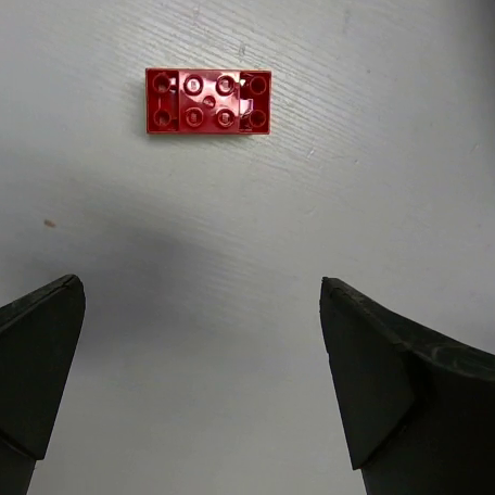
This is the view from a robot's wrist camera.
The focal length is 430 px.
How far do the arm's fingertips sit from the red lego located at (188, 101) (mm)? Number only.
107

